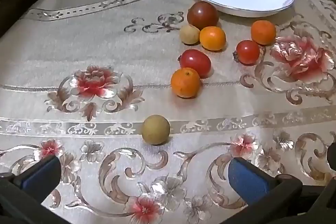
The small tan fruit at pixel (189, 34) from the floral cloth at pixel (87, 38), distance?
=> about 5 inches
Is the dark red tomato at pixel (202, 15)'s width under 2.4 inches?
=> yes
